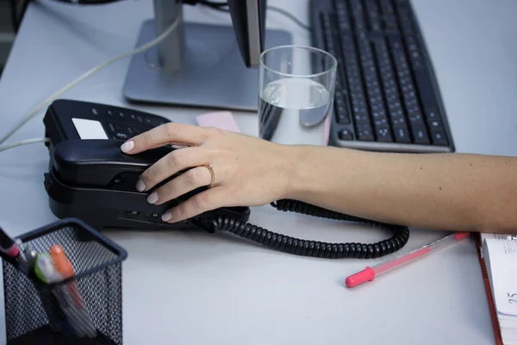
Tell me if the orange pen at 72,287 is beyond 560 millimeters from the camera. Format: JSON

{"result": true}

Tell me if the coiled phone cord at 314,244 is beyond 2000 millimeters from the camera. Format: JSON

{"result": false}

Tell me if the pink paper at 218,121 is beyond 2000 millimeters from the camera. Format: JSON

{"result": false}

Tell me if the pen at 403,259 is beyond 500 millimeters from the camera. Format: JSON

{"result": true}

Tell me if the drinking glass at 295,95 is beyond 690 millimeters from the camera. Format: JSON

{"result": true}

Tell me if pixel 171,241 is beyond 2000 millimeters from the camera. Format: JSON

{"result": false}

